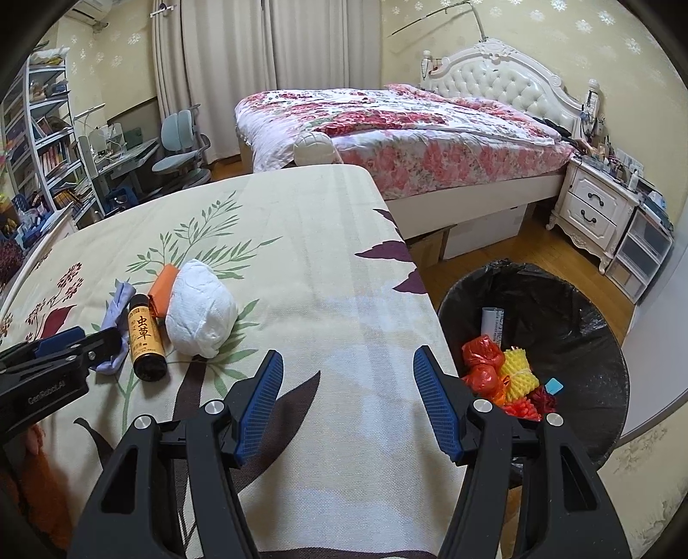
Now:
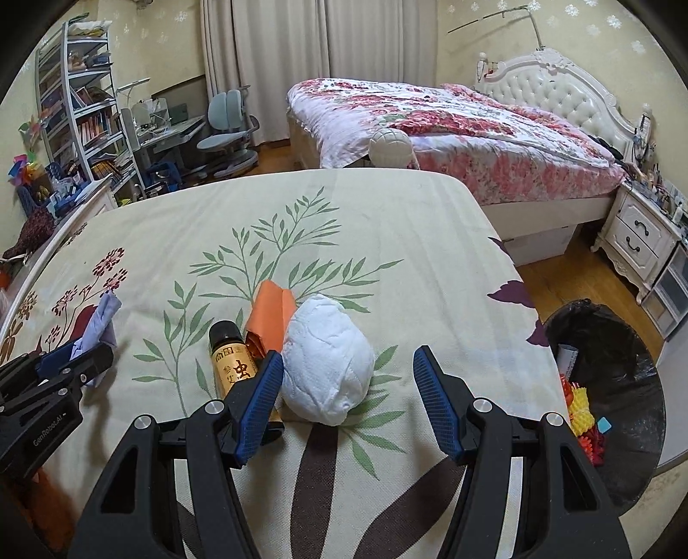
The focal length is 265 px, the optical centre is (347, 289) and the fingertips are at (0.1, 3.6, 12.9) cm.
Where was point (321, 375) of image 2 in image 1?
[193, 311]
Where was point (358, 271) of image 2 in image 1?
[243, 250]
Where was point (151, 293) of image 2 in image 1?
[97, 291]
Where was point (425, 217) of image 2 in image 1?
[313, 202]
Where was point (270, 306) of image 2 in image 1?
[168, 279]
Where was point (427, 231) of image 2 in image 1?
[310, 213]
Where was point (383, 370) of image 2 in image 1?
[245, 319]
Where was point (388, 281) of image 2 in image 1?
[264, 254]
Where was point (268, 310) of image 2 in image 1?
[166, 282]
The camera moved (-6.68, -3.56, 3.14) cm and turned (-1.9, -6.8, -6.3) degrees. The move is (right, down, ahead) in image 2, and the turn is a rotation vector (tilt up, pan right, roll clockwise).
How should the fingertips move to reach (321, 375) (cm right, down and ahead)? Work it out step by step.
In image 1: (193, 311)
Lens distortion: too large to triangulate
Depth: about 10.5 cm
Right of the camera: about -1.1 cm
Down from the camera: about 3.6 cm
Offset = (right, down, depth) - fingertips = (-1.1, 3.6, 10.5) - (0.1, 3.6, 12.9) = (-1.2, 0.0, -2.4) cm
Between the fingers? yes
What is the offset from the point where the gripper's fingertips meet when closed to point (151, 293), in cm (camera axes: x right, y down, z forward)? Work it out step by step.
In image 1: (97, 291)
Lens distortion: too large to triangulate
Depth: about 18.3 cm
Right of the camera: about -17.0 cm
Down from the camera: about 0.3 cm
Offset = (right, down, depth) - fingertips = (-17.0, 0.3, 18.3) - (0.1, 3.6, 12.9) = (-17.1, -3.3, 5.4) cm
Between the fingers? no
